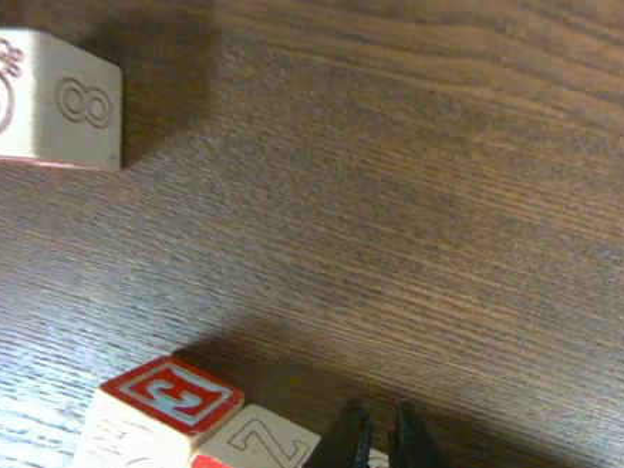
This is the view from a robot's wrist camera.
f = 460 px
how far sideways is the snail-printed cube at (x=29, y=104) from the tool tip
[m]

0.084 m to the left

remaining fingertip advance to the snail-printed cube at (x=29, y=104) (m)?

about 0.043 m

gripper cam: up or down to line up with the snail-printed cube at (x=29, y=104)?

up

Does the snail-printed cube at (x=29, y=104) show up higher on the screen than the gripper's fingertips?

yes

